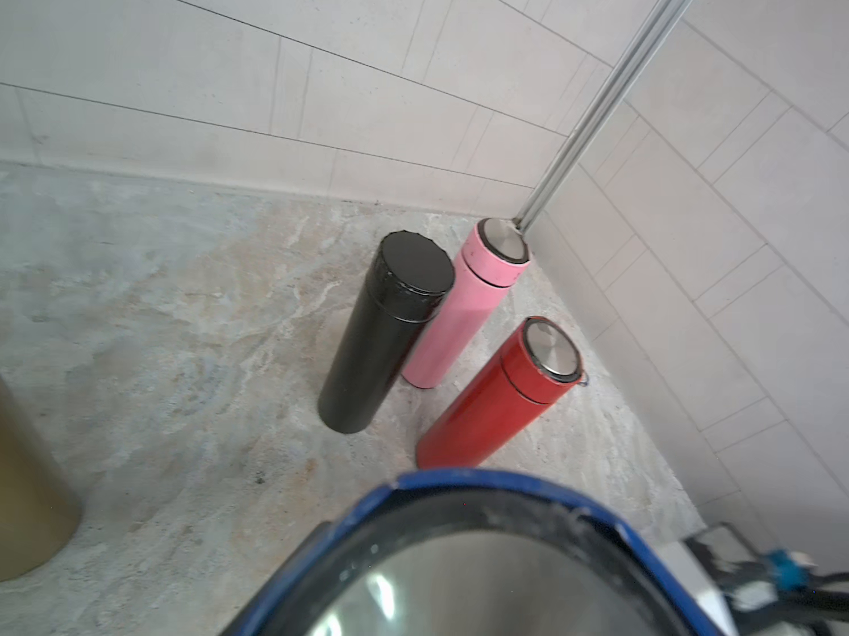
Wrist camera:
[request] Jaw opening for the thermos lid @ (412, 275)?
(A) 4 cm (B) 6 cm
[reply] (B)
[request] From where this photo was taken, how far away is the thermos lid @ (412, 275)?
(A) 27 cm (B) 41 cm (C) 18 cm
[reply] (A)
